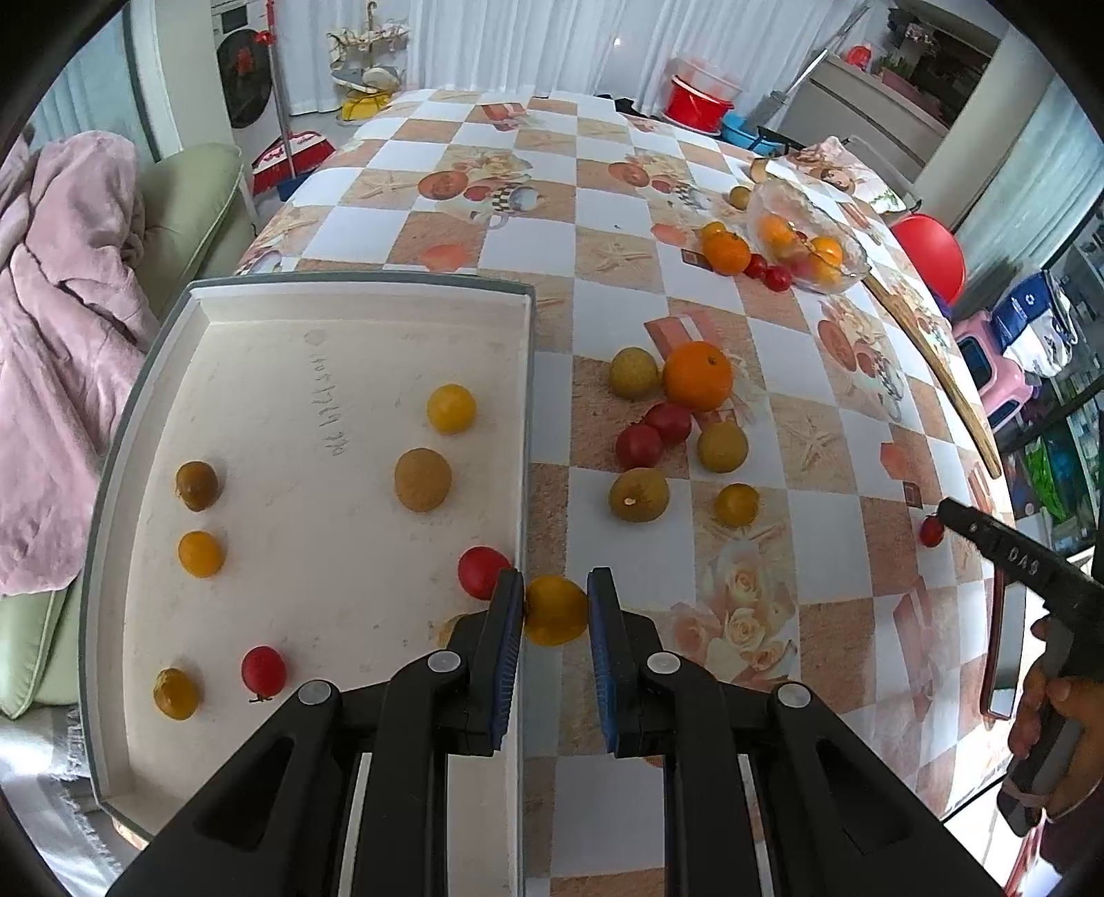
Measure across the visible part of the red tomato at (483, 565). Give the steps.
Real size: about 2.0 cm
Endpoints: (465, 592), (494, 550)
Apparent size = sqrt((494 - 465)^2 + (592 - 550)^2) = 51 px
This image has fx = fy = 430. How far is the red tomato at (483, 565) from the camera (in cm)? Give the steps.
Distance from the camera = focal length * real size / apparent size = 430 * 2.0 / 51 = 16.9 cm
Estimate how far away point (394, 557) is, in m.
0.166
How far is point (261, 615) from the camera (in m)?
0.143
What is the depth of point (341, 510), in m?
0.169
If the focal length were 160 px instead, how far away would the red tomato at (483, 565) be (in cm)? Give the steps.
Distance from the camera = focal length * real size / apparent size = 160 * 2.0 / 51 = 6.3 cm
